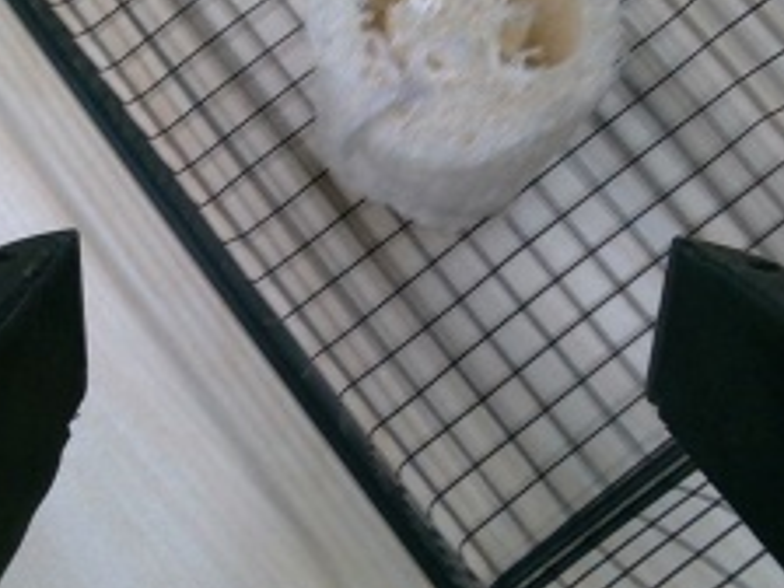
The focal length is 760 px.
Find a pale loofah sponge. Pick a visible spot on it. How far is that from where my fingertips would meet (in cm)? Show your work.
Where the fingertips would meet: pixel (352, 275), depth ~ 11.2 cm
Pale loofah sponge: pixel (460, 26), depth ~ 14.3 cm
Ahead = object depth - fingertip depth = 14.3 - 11.2 = 3.1 cm
Right of the fingertips ~ 2.3 cm
Down from the fingertips ~ -4.5 cm
Total distance = sqrt(ahead**2 + right**2 + down**2) = sqrt(3.1**2 + 2.3**2 + (-4.5)**2) = 5.9 cm
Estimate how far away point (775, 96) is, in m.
0.219
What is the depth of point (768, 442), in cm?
7.7
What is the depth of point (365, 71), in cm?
13.8
